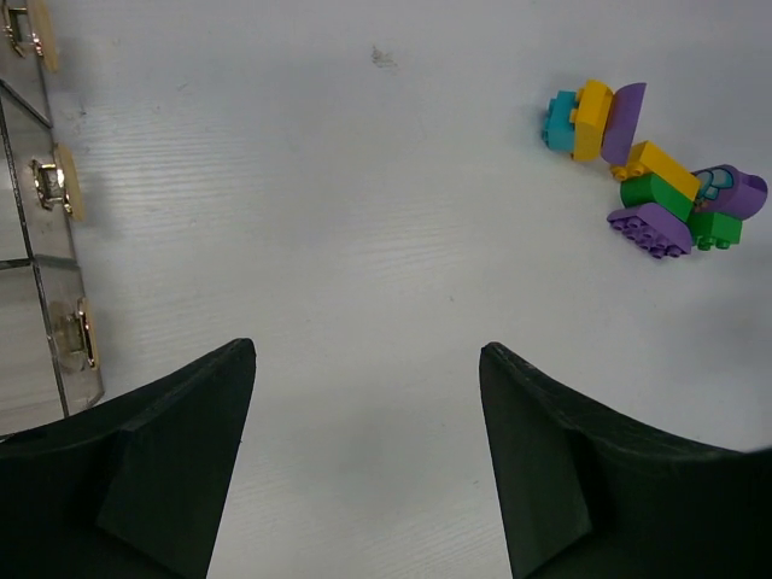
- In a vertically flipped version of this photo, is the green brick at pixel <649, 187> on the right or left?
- right
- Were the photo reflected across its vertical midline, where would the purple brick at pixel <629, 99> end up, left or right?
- left
